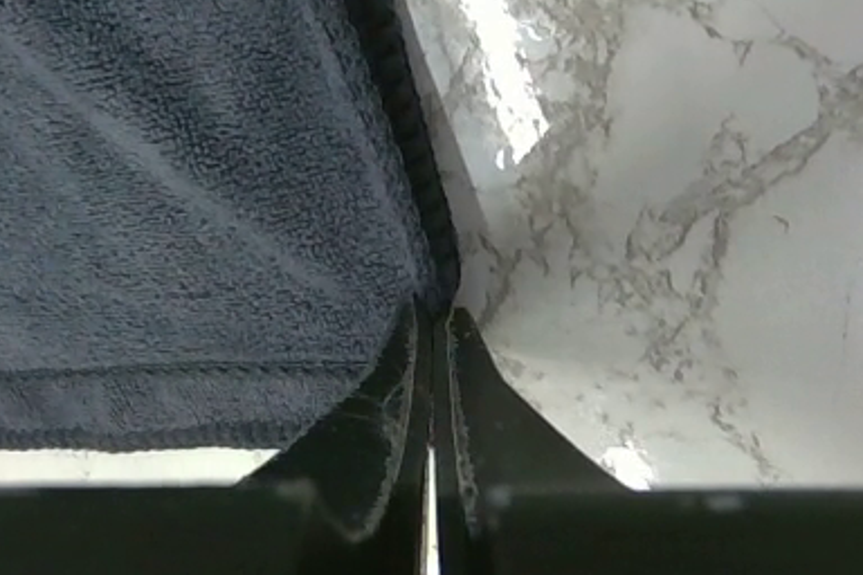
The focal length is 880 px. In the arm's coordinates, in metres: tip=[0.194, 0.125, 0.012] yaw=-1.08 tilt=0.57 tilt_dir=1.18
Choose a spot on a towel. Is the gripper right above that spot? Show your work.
Towel: at (86, 183)
Where the gripper would land: (443, 311)
Gap right in the picture ≈ -0.073 m
Gap up in the picture ≈ 0.014 m
Picture right, in the arm's axes = (cos(yaw), sin(yaw)) = (cos(-1.08), sin(-1.08)) = (0.471, -0.882)
Picture up, in the arm's axes = (-sin(yaw), cos(yaw)) = (0.882, 0.471)
Move = gap right * picture right + gap up * picture up = -0.073 * (0.471, -0.882) + 0.014 * (0.882, 0.471) = (-0.022, 0.071) m
Goal = tip + move = (0.194, 0.125) + (-0.022, 0.071) = (0.172, 0.196) m
Distance to move = sqrt((-0.022)^2 + 0.071^2) = 0.074 m
Lined up (within 0.02 m)? 0.074 >= 0.02, so no
